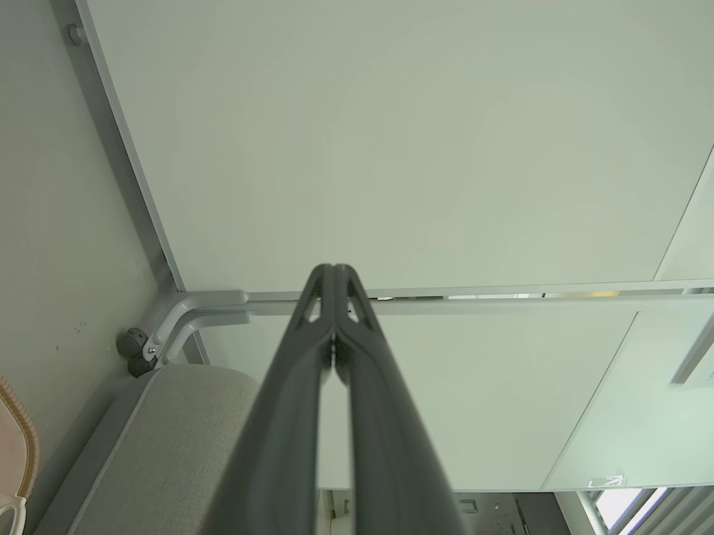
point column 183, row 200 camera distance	76 centimetres
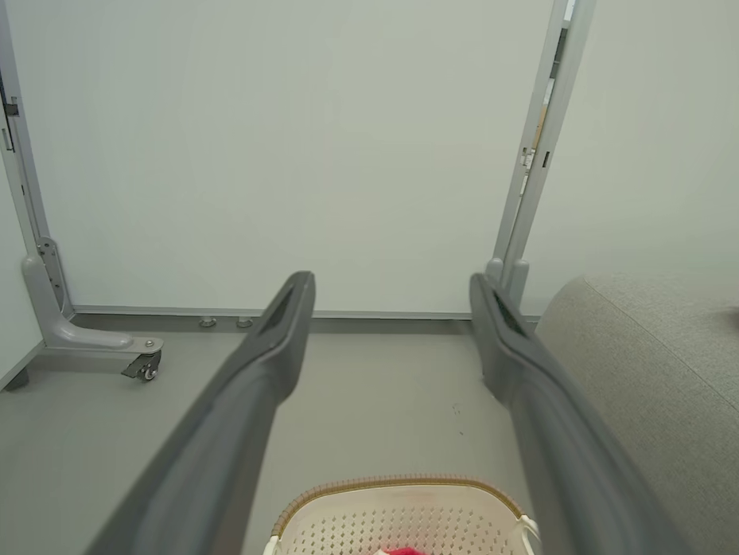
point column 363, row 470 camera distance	67 centimetres
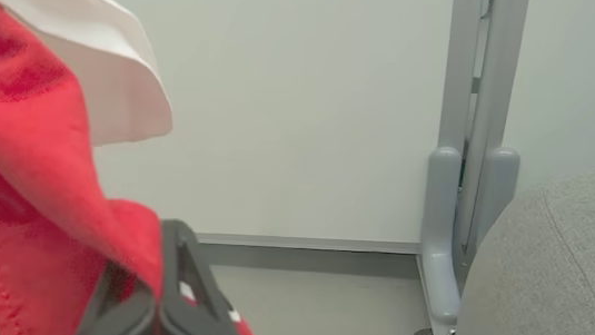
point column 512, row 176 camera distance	83 centimetres
